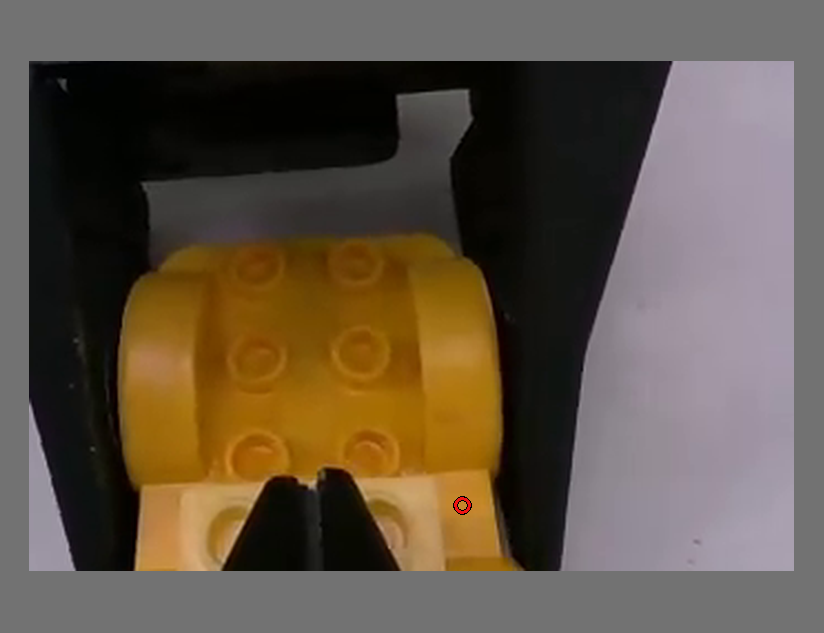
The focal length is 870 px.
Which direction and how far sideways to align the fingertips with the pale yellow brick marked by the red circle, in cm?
2.1 to the right

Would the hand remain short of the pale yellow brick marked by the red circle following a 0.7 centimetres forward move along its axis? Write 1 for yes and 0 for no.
1

